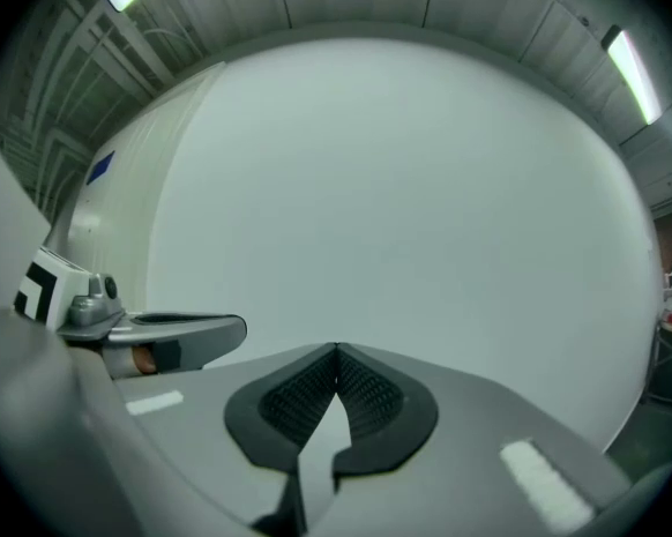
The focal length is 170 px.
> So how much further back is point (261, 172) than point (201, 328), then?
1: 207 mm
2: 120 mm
1
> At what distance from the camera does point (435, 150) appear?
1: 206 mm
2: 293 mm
2
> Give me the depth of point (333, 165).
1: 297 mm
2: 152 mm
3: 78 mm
1
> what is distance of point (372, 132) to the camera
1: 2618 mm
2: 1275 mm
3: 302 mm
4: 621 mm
3
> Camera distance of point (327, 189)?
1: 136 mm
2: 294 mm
2
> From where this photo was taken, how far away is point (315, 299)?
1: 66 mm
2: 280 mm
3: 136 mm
2
